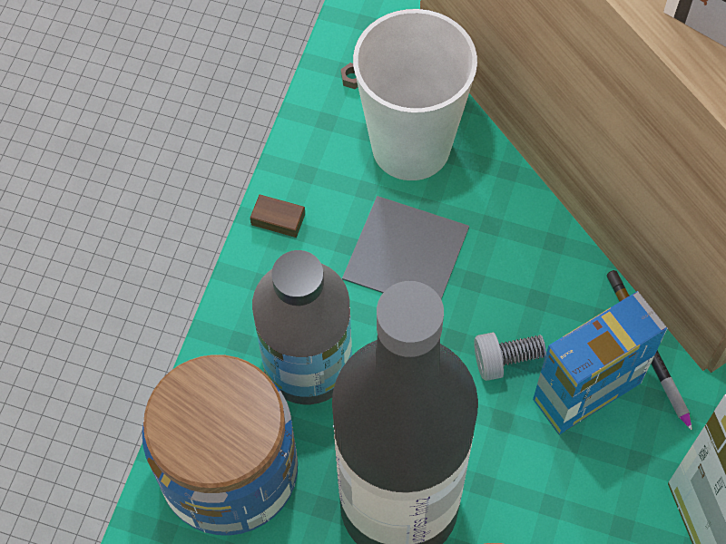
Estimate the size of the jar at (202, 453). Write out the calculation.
Physical size ≈ 8.7 cm
Opposite edges: (154, 476), (289, 412)
Apparent size = sqrt((289 - 154)^2 + (476 - 412)^2) = 149 px
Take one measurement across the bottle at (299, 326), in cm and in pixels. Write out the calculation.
Physical size ≈ 5.8 cm
Opposite edges: (256, 329), (350, 324)
Apparent size = sqrt((350 - 256)^2 + (329 - 324)^2) = 94 px
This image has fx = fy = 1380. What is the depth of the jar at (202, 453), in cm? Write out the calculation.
Depth = focal length * physical size / apparent size = 1380 * 8.7 / 149 = 80.6 cm
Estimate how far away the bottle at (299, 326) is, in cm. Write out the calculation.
Depth = focal length * physical size / apparent size = 1380 * 5.8 / 94 = 85.1 cm
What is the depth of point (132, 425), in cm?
189.1
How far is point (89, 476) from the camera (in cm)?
186.0
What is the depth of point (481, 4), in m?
0.921
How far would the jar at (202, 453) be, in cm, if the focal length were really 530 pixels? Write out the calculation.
Depth = focal length * physical size / apparent size = 530 * 8.7 / 149 = 30.9 cm
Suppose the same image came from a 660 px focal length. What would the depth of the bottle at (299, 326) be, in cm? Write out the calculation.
Depth = focal length * physical size / apparent size = 660 * 5.8 / 94 = 40.7 cm
